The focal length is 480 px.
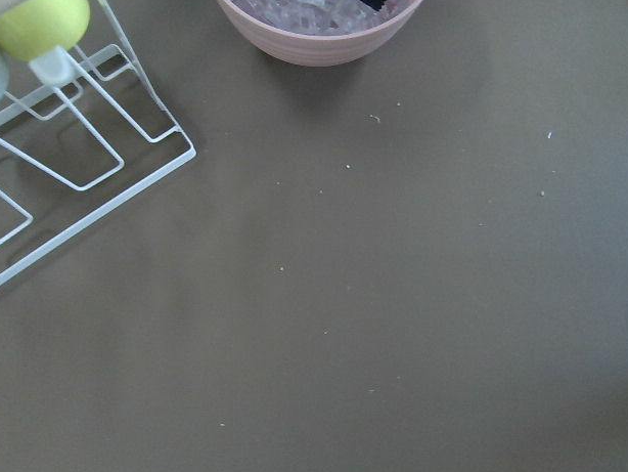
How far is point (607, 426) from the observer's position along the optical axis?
15.43 inches

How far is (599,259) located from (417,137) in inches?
7.73

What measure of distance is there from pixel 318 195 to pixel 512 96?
0.214 m

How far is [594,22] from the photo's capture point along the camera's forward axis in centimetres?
48.3

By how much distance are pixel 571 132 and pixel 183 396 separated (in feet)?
1.390

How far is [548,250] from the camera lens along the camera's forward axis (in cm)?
42.5

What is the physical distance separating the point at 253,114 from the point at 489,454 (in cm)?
35.6

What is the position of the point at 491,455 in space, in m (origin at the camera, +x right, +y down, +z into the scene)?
(0.144, 0.177, 0.383)

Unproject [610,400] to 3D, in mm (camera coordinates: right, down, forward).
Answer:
(249, 139, 397)

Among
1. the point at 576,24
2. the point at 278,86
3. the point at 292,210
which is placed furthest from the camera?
the point at 576,24

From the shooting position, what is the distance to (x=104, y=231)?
16.19 inches

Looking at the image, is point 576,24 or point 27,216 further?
point 576,24

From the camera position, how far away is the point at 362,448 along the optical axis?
0.380m

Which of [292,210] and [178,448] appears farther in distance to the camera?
[292,210]

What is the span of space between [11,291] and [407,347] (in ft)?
1.097

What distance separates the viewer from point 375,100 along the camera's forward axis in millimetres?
451

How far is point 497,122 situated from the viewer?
452mm

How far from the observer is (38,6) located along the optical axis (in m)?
0.325

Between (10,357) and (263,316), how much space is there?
206 millimetres

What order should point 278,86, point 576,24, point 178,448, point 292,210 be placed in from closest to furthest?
point 178,448, point 292,210, point 278,86, point 576,24

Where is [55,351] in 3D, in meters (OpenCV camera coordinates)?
(-0.210, 0.094, 0.387)

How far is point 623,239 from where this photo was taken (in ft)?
1.412
